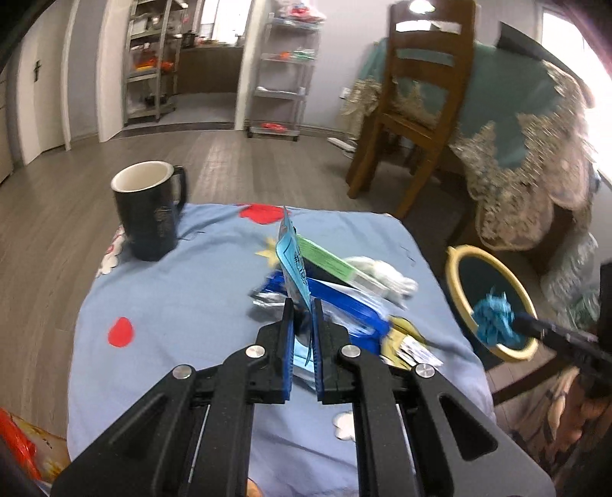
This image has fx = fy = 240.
Comparing pixel (169, 158) with the blister pack at (293, 268), the object at greater depth is pixel (169, 158).
Pixel (356, 89) sits 80.2 centimetres from the camera.
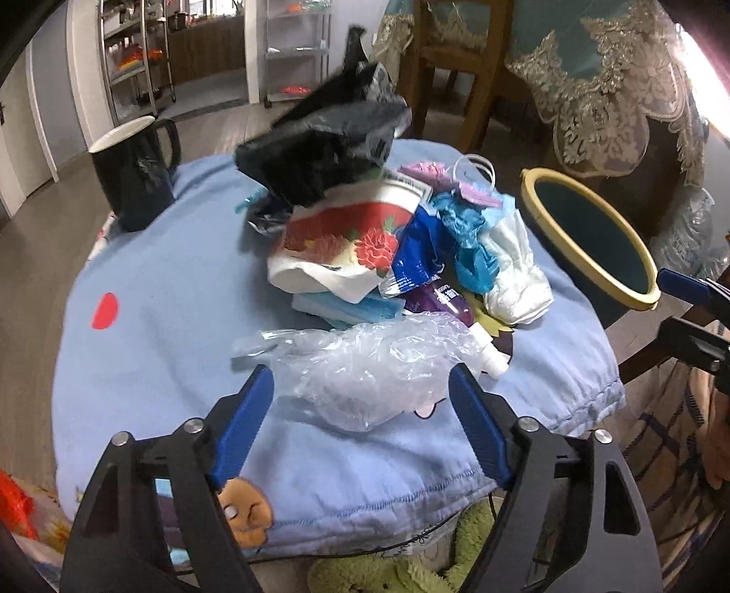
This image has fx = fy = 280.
Comparing the floral paper wrapper at (346, 237) with the black mug at (135, 178), the object at greater depth is the black mug.
The crumpled black bag at (329, 136) sits 10.4 centimetres from the camera.
